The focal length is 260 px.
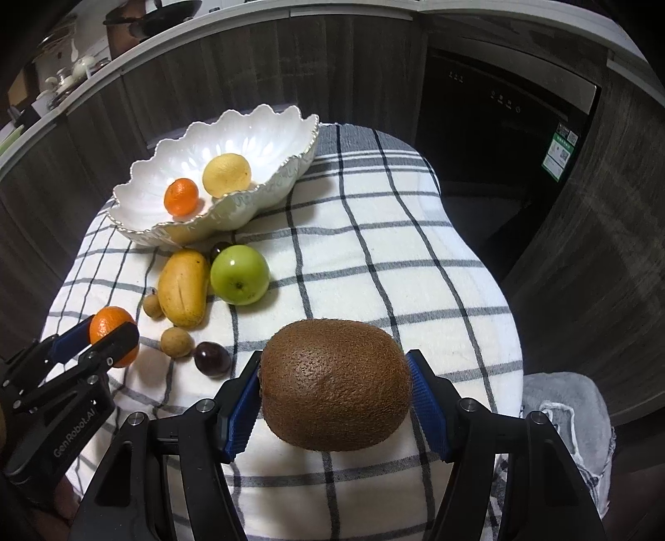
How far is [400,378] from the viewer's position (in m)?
0.086

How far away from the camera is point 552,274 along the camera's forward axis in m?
0.294

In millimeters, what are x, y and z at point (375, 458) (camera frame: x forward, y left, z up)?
(136, -25, -110)

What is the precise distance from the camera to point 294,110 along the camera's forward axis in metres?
0.296

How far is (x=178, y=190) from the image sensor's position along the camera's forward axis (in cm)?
24.2

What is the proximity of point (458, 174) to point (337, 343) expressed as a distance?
0.948 m

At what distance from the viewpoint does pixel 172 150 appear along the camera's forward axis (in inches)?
11.96

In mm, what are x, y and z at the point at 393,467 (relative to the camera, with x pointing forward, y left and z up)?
(131, -37, -116)

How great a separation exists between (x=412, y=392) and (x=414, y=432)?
78 mm

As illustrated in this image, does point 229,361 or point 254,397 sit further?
point 229,361

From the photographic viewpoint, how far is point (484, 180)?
815 millimetres

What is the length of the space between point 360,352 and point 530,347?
0.449 meters

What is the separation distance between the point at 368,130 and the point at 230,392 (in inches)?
17.94

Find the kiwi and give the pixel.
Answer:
(334, 385)

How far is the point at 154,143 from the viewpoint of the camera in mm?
655

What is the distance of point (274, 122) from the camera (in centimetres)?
31.8

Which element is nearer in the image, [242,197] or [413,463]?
[413,463]

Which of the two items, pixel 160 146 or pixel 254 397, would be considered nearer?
pixel 254 397
